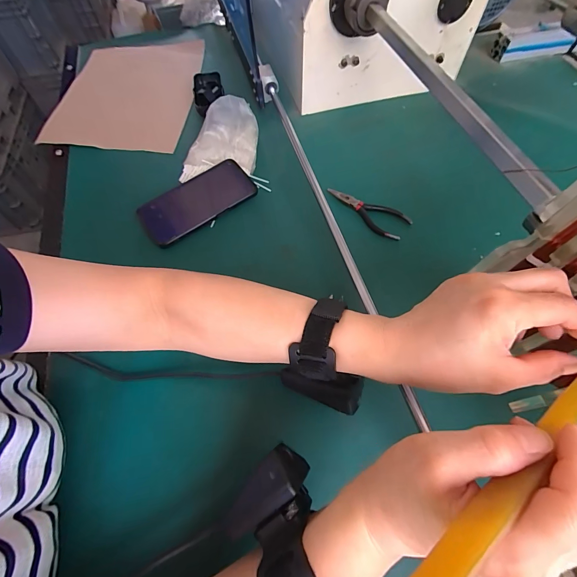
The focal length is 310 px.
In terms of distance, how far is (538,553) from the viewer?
0.392ft

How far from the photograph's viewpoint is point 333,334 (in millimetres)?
224

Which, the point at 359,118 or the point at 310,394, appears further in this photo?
the point at 359,118

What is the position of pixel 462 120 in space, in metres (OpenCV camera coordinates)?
(0.171, -0.165, 0.307)

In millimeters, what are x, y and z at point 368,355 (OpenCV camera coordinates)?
(55, 46, 215)

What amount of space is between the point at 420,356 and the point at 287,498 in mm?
127

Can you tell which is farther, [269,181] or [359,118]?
[359,118]

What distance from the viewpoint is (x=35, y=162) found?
59.43 inches

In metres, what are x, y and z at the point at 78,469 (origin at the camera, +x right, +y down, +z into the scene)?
(-0.199, 0.172, 0.296)

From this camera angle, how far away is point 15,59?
4.688ft

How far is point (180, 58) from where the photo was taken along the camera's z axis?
680mm

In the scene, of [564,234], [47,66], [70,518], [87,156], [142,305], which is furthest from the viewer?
[47,66]

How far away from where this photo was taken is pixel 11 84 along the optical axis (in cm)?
142.4

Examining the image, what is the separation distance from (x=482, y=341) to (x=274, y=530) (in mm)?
179

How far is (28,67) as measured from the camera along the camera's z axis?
147.5 cm

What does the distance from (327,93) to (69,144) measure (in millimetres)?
456

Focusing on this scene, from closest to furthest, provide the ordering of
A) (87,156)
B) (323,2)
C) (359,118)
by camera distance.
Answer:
(323,2) → (87,156) → (359,118)

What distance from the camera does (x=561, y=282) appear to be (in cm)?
18.8

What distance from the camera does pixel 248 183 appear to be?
1.536 ft

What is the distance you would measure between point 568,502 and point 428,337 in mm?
93

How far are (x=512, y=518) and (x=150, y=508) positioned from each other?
11.45 inches

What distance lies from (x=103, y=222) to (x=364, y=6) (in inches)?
18.78

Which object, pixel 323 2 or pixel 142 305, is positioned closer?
pixel 142 305
